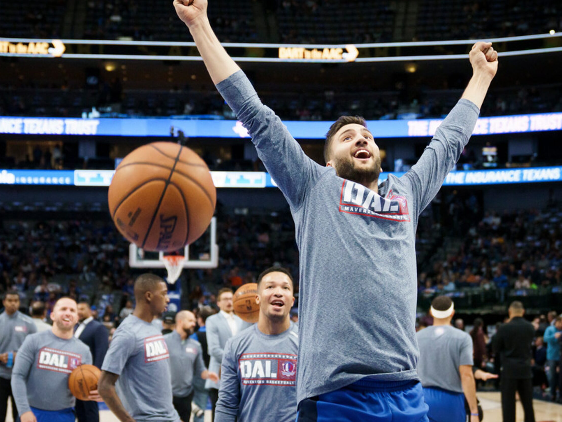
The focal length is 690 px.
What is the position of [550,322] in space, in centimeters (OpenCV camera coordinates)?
(582, 241, 1504)

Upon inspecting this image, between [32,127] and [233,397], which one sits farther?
[32,127]

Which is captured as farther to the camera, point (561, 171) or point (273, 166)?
point (561, 171)

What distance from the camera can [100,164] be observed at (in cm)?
2650

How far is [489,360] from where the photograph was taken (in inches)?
615

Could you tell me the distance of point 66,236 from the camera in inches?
1016

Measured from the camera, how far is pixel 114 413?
451 cm

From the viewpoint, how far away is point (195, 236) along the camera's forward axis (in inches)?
166

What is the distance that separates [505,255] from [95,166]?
609 inches

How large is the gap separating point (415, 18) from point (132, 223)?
29.0 metres

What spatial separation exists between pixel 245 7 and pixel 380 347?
30749mm

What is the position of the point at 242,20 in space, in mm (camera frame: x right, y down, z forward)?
(-1690, -8461, 30391)

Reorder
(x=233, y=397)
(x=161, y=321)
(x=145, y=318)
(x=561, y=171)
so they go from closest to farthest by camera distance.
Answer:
(x=233, y=397) → (x=145, y=318) → (x=161, y=321) → (x=561, y=171)

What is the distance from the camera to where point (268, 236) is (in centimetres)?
2652

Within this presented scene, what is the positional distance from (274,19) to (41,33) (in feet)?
33.6

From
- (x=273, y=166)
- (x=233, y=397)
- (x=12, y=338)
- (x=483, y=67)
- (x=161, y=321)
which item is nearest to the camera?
(x=273, y=166)

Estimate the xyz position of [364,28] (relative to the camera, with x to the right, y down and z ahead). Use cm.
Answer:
(364, -800, 3021)

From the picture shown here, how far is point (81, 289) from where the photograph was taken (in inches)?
872

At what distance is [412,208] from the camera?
8.07ft

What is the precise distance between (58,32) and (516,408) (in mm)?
25479

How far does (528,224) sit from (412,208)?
24.7 meters

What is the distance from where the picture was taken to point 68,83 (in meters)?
31.5

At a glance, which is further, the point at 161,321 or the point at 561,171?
the point at 561,171
